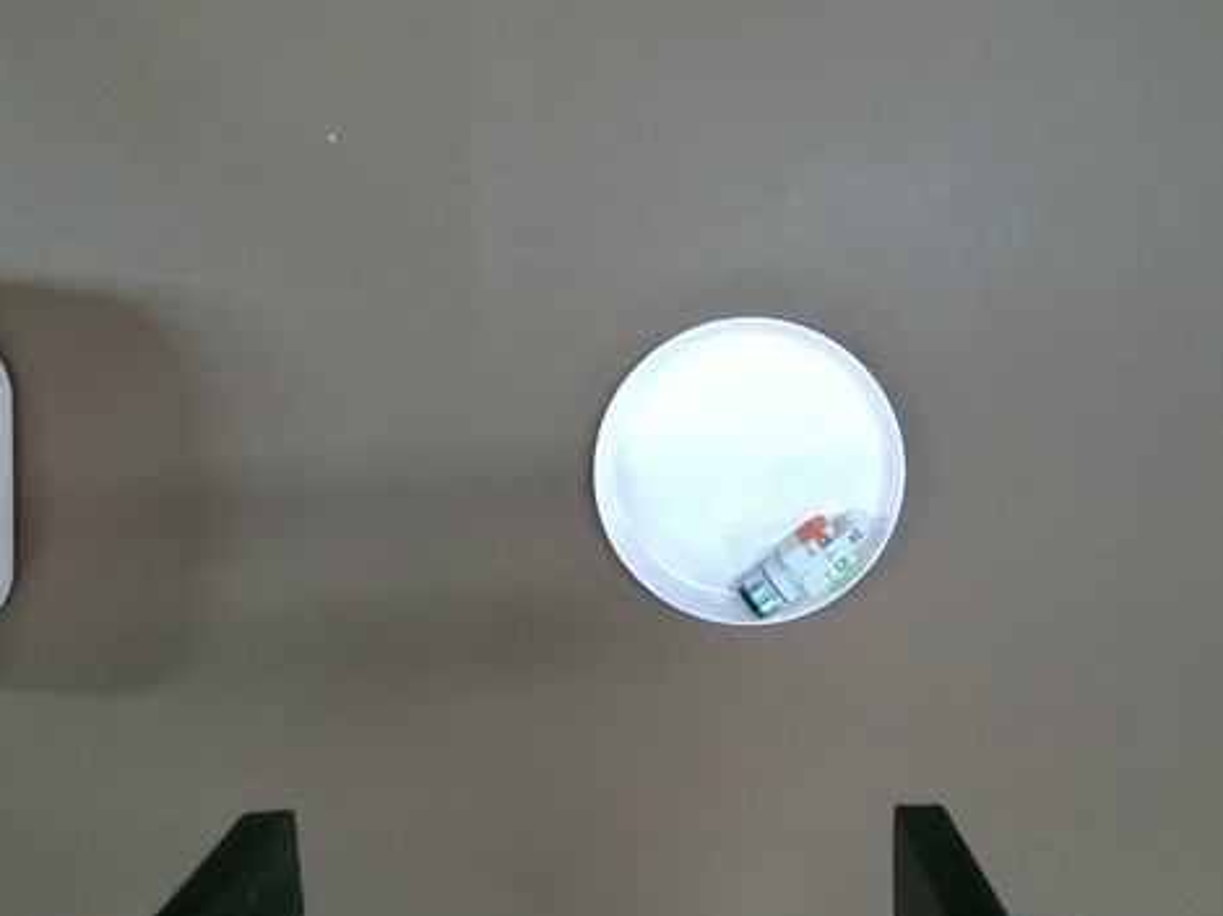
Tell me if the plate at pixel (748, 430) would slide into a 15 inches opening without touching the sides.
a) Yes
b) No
a
